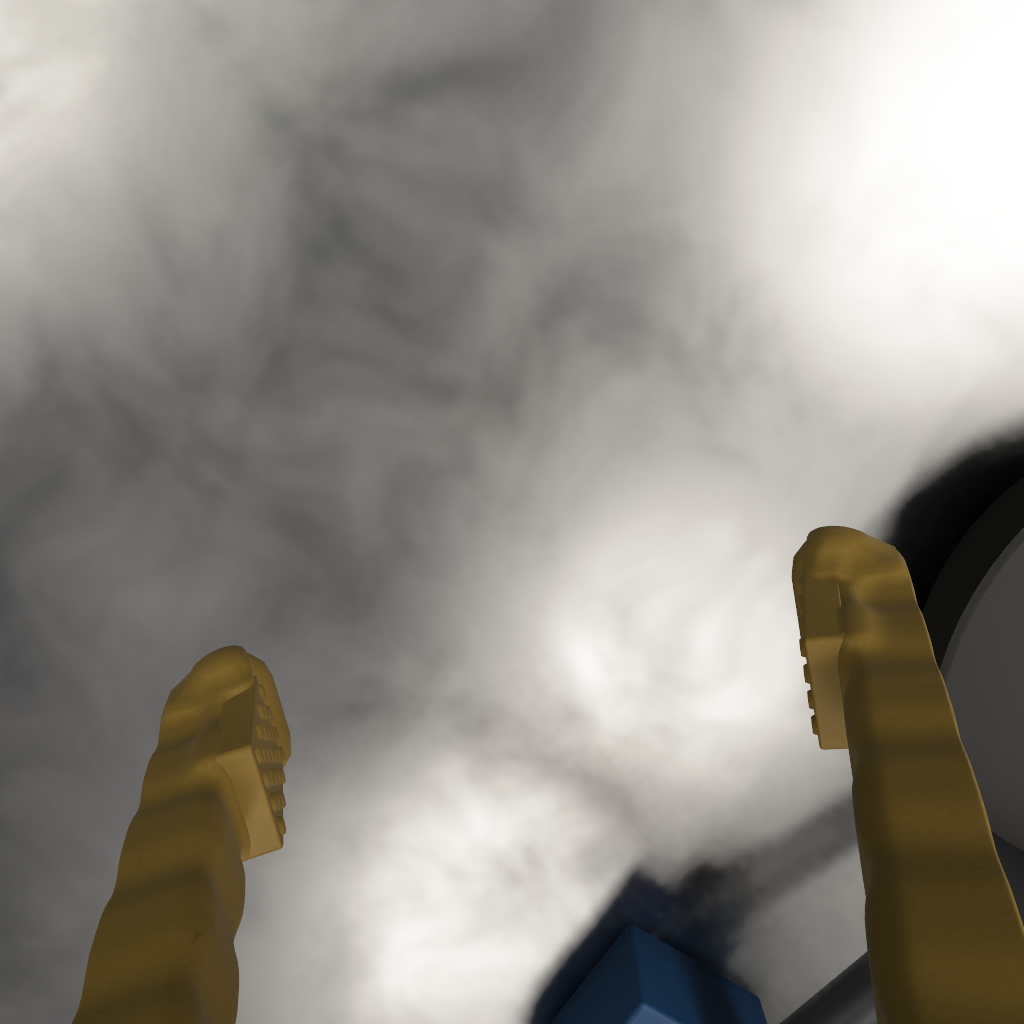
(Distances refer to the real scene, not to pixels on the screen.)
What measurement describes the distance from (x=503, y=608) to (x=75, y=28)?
219 millimetres

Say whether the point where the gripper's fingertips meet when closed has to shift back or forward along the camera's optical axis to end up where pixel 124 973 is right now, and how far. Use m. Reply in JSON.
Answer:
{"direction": "back", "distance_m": 0.078}

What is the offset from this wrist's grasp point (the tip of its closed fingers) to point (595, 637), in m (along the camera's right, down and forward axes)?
(0.024, 0.017, 0.139)

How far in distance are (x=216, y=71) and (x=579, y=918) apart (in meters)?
0.310

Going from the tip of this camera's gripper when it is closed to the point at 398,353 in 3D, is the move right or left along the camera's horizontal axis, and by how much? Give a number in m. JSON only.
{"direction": "left", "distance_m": 0.040}

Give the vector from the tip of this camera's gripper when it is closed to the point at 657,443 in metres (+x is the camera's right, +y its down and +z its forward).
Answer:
(0.043, -0.048, 0.122)

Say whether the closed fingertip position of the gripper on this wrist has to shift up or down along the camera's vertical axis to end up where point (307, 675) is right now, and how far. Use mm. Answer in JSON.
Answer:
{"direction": "down", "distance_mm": 31}

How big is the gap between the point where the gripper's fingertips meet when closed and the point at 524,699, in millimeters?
150

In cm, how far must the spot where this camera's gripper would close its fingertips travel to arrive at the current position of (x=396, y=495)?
13.8

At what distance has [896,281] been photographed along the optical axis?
0.280 meters

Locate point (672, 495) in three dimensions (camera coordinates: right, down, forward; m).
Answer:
(0.052, -0.005, 0.298)

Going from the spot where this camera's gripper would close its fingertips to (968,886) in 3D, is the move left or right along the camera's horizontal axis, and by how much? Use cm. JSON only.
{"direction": "right", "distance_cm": 3.5}

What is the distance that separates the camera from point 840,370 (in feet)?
0.940

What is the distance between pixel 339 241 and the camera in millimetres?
280

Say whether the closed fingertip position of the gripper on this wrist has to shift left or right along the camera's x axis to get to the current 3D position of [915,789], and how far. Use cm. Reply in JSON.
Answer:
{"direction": "right", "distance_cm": 3.7}

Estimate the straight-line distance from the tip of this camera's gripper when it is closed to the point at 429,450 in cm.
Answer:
13.6

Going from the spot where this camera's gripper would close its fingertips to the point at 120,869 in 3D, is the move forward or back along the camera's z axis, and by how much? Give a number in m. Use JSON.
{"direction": "back", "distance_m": 0.059}

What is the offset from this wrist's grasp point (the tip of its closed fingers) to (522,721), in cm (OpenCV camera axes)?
(0.0, 4.8, 14.7)

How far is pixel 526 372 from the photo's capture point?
0.948 ft

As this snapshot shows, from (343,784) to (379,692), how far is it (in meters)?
0.039
